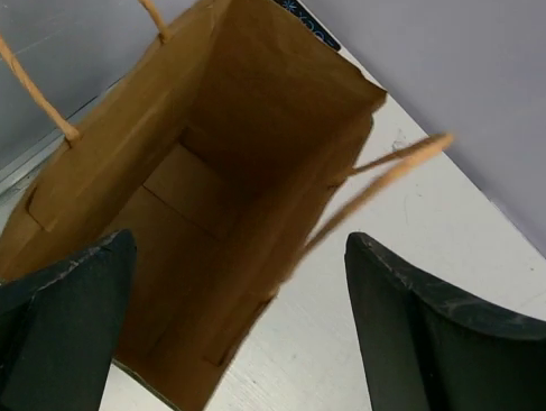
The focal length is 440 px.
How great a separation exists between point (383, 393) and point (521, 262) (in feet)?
2.05

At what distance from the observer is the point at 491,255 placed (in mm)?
621

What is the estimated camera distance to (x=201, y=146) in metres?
0.47

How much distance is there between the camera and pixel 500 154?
58.9cm

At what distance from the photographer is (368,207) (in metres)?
0.57

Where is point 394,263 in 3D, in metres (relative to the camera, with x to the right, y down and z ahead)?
(0.031, 0.015, 0.113)

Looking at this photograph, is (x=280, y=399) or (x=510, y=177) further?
(x=510, y=177)

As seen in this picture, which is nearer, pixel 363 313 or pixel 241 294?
pixel 363 313

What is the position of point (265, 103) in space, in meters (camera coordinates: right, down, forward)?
(-0.006, -0.079, 0.341)

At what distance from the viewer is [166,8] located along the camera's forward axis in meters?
0.49

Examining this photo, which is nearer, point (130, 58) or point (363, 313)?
point (363, 313)

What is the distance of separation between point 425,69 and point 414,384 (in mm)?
551

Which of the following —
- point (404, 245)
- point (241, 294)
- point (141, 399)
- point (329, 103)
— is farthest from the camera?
point (404, 245)

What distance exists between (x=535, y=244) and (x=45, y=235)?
0.67 meters

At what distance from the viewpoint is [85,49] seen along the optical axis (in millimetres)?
408

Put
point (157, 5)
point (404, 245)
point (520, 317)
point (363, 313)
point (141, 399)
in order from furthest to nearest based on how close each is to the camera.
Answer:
1. point (404, 245)
2. point (157, 5)
3. point (141, 399)
4. point (363, 313)
5. point (520, 317)

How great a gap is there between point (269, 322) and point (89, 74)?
32.9 cm

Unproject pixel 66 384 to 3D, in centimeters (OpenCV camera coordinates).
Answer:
(-4.6, 4.0, 9.7)

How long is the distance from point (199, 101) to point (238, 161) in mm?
84

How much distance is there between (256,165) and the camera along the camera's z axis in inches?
17.41

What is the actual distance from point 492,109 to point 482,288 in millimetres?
228

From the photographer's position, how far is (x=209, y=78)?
35.1cm

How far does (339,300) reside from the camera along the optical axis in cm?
52.3
